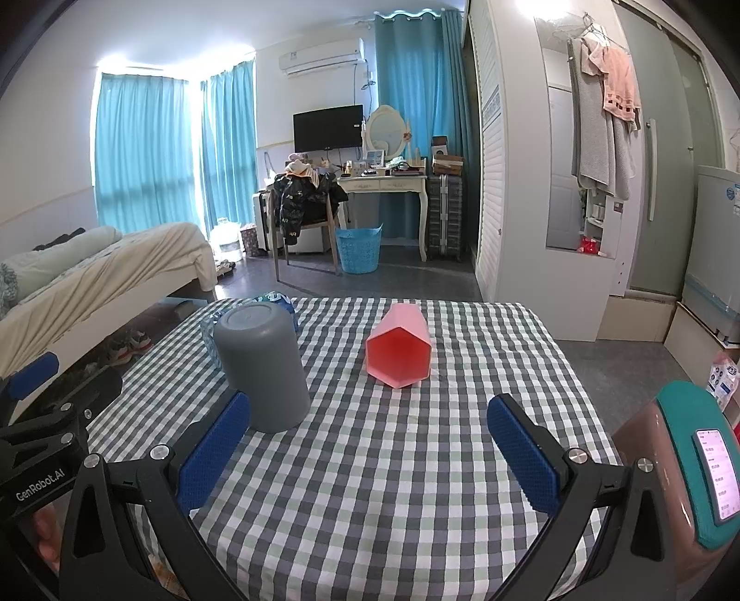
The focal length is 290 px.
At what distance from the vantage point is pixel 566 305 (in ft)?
3.559

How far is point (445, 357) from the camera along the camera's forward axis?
320mm

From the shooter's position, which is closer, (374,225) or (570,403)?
(570,403)

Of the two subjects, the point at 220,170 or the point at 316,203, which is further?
the point at 220,170

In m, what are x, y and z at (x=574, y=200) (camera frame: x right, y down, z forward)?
(0.843, -0.452, 0.889)

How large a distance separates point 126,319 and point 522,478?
5.166 ft

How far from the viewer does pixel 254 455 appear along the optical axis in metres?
0.204

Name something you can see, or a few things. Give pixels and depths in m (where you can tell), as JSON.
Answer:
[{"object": "teal case", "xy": [680, 432]}, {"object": "pink hexagonal cup", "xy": [400, 347], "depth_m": 0.263}]

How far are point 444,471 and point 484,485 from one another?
0.112 feet

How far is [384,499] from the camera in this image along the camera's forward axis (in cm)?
17.0

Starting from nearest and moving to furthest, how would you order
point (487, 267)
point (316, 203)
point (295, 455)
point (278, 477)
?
point (278, 477)
point (295, 455)
point (487, 267)
point (316, 203)

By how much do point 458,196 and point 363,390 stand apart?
2.103 meters

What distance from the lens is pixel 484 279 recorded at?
1572 millimetres

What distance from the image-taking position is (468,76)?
177.0 cm

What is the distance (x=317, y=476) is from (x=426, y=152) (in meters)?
2.628

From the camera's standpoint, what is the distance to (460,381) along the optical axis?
0.921 feet

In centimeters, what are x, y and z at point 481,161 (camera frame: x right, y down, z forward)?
(78.2, -103.9, 169.5)

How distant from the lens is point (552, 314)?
3.677ft
